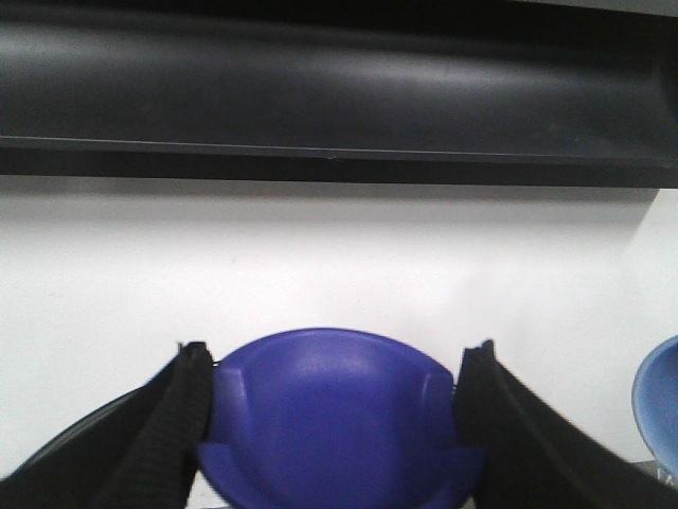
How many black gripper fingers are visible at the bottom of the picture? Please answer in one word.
Two
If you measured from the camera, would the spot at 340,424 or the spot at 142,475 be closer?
spot at 142,475
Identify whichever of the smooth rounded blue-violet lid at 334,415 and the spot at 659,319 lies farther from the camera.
spot at 659,319
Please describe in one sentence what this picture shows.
A smooth, curved dark blue object is positioned between black gripper fingers in front of a white wall, with a wide black fixture above and part of a light blue object at the right edge.
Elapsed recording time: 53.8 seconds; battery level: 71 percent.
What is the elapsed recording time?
The elapsed recording time is 53.8 seconds.
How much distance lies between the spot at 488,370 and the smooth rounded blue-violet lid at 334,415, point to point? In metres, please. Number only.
0.038
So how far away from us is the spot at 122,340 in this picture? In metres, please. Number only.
0.411
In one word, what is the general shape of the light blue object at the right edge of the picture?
Round
